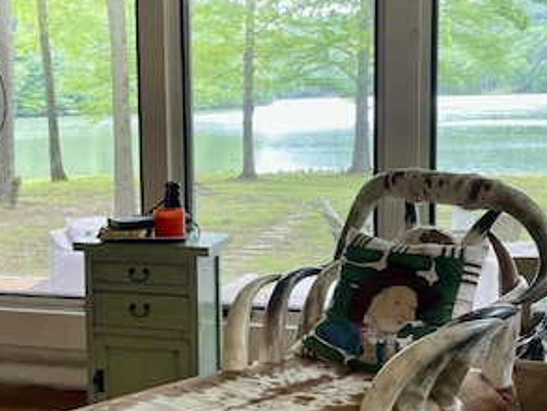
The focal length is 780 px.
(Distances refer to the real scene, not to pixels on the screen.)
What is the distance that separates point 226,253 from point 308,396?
1495 mm

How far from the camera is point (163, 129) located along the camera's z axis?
129 inches

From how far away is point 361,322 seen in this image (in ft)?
7.47

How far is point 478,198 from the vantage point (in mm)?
2305

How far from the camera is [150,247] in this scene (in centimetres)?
260

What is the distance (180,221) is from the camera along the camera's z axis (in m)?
2.68

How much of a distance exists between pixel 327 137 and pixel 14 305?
1632 millimetres

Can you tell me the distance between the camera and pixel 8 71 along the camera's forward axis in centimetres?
346

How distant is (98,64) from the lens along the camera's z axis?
3366mm

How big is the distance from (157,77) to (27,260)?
1.09m

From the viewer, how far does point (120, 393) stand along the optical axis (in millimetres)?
2690

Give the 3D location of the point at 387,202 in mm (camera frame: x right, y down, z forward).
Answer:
(445, -12, 3162)

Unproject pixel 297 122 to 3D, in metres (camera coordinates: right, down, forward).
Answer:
(0.10, -0.35, 3.25)

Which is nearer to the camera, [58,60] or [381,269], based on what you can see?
[381,269]

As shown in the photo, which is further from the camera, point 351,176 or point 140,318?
point 351,176

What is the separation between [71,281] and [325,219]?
120cm

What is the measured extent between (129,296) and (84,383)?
1023 mm

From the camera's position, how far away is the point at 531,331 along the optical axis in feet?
8.79

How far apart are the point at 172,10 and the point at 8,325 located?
1.60 meters

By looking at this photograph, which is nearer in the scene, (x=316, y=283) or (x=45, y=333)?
(x=316, y=283)

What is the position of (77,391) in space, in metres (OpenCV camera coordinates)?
(-0.89, 0.84, 3.44)
